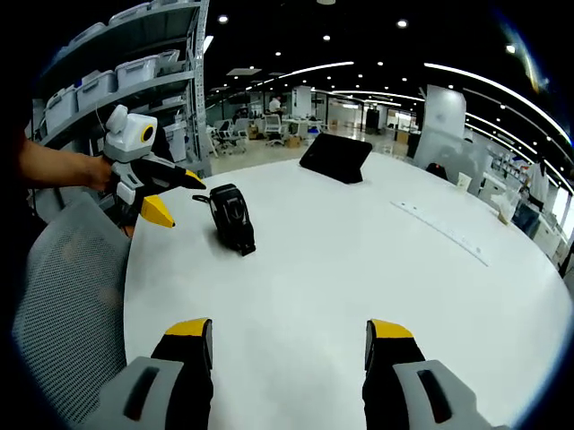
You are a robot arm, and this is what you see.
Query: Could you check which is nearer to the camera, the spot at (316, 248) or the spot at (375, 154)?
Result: The spot at (316, 248)
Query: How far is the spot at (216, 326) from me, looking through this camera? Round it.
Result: 18 cm
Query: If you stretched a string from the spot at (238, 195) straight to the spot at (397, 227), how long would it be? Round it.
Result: 30 cm
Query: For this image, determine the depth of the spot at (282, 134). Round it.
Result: 416 cm
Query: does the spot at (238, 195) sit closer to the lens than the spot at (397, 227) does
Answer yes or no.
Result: Yes
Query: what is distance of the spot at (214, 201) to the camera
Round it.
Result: 27 cm
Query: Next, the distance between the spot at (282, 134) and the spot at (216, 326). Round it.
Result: 462 cm
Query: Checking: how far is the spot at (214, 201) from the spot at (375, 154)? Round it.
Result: 94 cm
